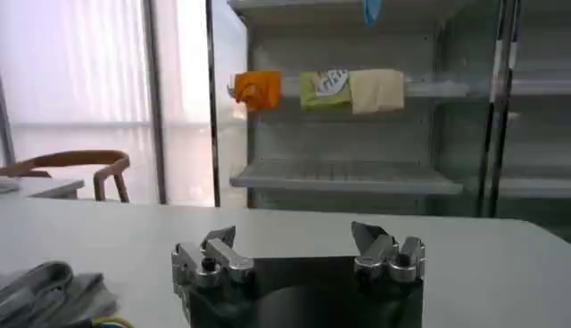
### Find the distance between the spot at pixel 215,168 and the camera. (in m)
In camera coordinates, the spot at pixel 215,168 has a depth of 1.124 m.

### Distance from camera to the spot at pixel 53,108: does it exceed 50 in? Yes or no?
Yes

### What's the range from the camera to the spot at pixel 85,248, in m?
The camera is separated from the spot at pixel 85,248 by 0.477 m.

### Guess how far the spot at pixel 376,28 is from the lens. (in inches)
The spot at pixel 376,28 lies at roughly 55.5 in from the camera.

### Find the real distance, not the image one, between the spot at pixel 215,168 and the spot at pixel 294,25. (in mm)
From the spot at pixel 215,168 to the spot at pixel 294,25 it is 790 mm.

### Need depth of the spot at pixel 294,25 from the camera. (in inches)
From where the picture was taken, the spot at pixel 294,25 is about 54.8 in away.

